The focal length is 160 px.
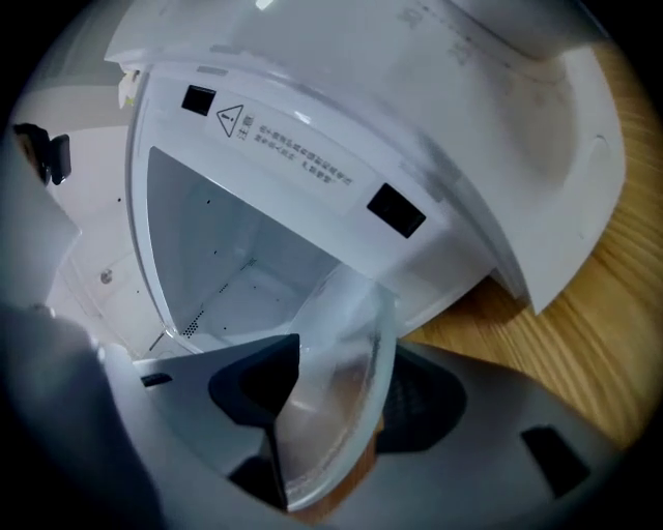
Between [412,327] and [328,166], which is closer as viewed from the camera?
[328,166]

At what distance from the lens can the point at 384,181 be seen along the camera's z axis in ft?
0.163

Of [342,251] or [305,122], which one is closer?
[305,122]

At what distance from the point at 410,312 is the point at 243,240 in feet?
1.104

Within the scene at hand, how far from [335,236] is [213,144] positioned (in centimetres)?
6.6

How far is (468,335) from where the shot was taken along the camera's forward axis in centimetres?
7.2

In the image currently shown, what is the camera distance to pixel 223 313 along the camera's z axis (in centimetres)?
25.0

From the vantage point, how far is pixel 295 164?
5.0 centimetres

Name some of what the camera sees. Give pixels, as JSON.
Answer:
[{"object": "plate", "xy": [337, 362]}]

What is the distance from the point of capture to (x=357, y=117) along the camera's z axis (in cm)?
3.9

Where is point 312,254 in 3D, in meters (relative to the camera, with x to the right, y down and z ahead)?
(-0.056, -0.016, 0.358)

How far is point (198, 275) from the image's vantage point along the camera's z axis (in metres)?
0.198

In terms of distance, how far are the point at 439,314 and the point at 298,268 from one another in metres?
0.331

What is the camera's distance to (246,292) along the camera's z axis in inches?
12.41

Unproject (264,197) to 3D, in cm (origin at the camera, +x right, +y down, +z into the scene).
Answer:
(-2.9, -2.6, 5.7)

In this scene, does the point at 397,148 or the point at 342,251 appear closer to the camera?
the point at 397,148

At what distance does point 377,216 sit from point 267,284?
0.367 m

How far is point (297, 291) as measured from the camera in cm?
39.5
